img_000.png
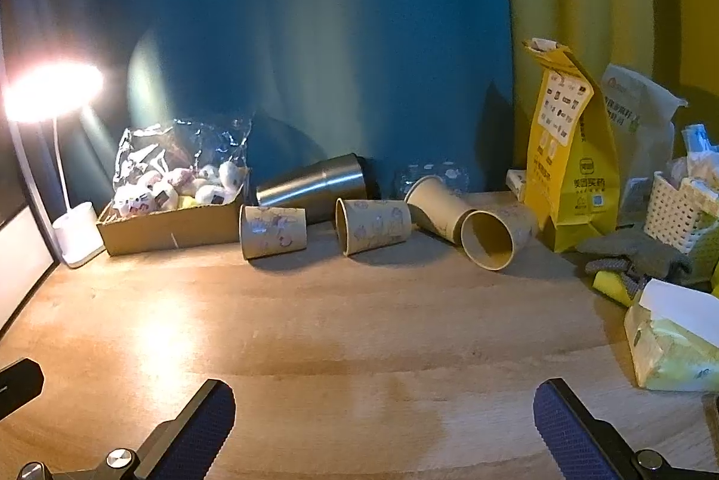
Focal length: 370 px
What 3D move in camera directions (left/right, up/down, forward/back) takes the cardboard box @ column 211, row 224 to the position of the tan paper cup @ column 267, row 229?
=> right: 4 inches, then down: 1 inch, then back: 2 inches
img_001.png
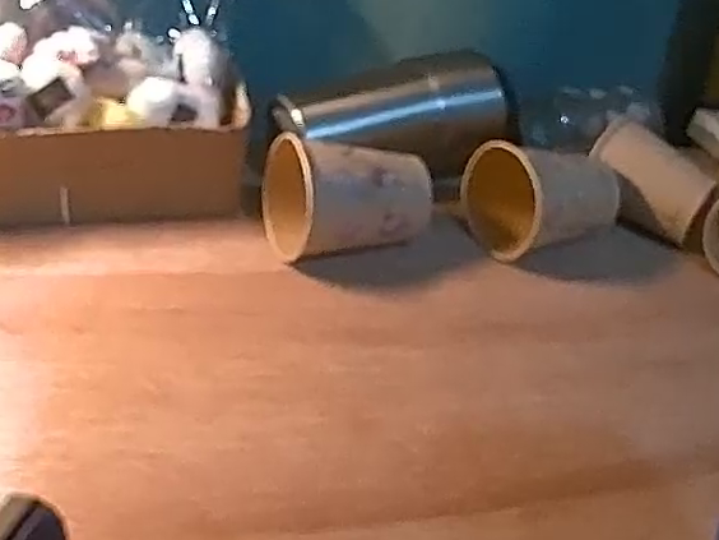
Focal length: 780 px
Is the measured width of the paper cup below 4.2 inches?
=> yep
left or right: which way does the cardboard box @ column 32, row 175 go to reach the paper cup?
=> right
